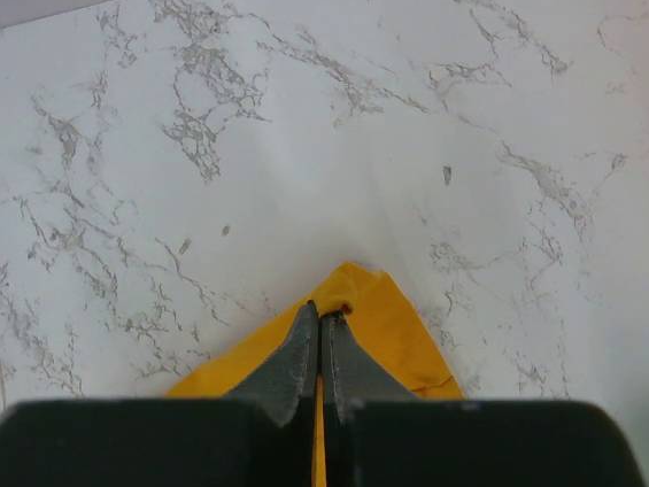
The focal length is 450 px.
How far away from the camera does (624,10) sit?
303 millimetres

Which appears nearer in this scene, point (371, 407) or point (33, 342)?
point (371, 407)

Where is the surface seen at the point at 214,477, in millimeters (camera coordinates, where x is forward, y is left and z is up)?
(30, 8, -16)

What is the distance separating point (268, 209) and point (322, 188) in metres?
0.04

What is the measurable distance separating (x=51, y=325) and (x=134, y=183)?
0.323 ft

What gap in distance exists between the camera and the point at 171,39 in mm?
295

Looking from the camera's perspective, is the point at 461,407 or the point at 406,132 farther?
the point at 406,132

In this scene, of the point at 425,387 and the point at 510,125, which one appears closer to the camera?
the point at 425,387

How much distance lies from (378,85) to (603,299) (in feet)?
0.64

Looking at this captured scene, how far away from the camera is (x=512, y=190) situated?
0.28 meters

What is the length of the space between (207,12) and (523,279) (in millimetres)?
266

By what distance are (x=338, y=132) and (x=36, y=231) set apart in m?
0.20

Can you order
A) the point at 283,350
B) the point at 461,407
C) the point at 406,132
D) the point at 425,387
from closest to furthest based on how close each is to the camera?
the point at 461,407 → the point at 283,350 → the point at 425,387 → the point at 406,132

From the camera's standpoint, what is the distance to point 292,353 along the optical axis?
102 mm

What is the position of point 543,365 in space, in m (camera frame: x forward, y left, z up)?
(0.265, -0.132, -0.073)

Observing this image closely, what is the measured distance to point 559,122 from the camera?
29.0 centimetres

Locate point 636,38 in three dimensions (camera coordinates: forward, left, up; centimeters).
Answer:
(30.0, -21.0, 13.8)

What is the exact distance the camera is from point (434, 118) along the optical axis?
289 millimetres

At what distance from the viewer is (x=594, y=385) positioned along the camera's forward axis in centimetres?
26.4

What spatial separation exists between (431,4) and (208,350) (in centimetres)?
26.7

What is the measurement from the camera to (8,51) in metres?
0.29

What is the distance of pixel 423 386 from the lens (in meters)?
0.26

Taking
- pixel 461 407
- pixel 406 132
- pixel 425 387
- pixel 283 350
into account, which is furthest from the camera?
pixel 406 132
